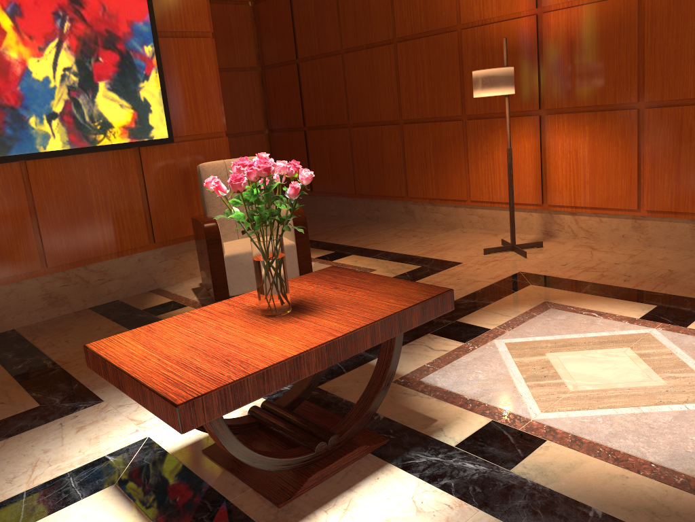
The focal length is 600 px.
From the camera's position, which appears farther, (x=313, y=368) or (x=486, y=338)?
(x=486, y=338)

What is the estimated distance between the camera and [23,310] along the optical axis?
13.7 feet

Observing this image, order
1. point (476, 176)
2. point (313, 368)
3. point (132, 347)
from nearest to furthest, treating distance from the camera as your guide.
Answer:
point (313, 368) → point (132, 347) → point (476, 176)

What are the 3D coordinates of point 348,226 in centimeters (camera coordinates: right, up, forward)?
(1, 11, 658)

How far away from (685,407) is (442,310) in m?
1.02

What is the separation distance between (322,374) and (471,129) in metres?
3.58

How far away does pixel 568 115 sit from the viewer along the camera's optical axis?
4832 millimetres

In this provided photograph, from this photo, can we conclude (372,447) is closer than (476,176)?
Yes

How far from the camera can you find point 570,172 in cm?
492

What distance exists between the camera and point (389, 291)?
2369mm

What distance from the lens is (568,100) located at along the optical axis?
4802 mm

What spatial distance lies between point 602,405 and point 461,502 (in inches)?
33.1

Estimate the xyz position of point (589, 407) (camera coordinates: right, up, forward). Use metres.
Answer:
(0.97, -0.68, 2.40)

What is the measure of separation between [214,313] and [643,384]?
180cm

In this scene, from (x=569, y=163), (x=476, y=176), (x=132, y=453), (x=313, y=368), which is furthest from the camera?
(x=476, y=176)

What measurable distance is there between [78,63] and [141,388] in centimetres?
319

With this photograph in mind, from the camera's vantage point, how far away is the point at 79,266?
173 inches

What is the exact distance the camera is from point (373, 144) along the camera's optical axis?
6538mm

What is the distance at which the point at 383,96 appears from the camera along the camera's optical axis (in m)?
6.28

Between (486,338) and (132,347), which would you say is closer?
(132,347)

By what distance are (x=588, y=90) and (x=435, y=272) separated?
186 cm

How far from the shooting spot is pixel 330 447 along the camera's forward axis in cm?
216

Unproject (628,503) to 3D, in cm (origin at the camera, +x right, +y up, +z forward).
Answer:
(86, -81, 183)
